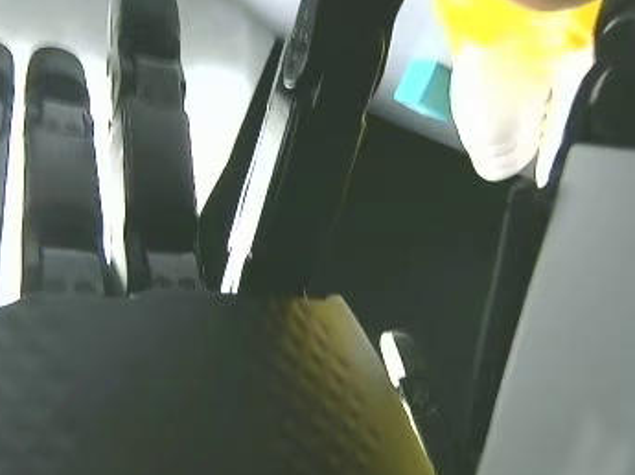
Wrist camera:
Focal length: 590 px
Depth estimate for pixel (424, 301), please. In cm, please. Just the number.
67.2

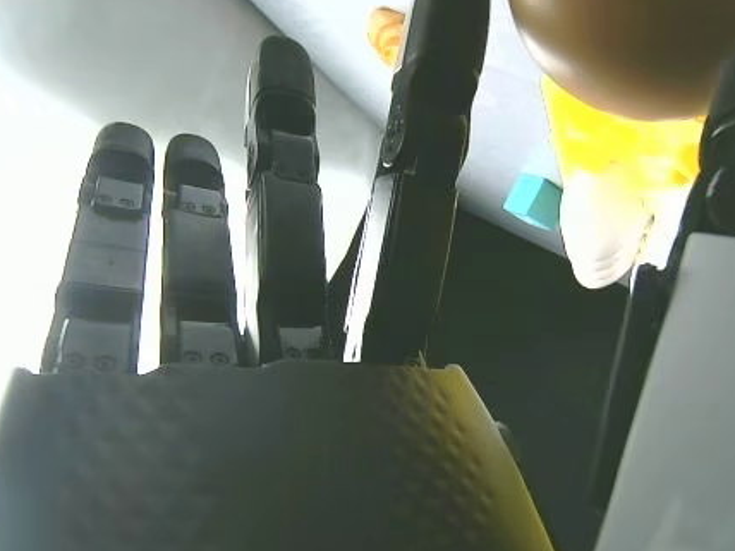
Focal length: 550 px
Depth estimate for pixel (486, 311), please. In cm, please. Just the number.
67.2

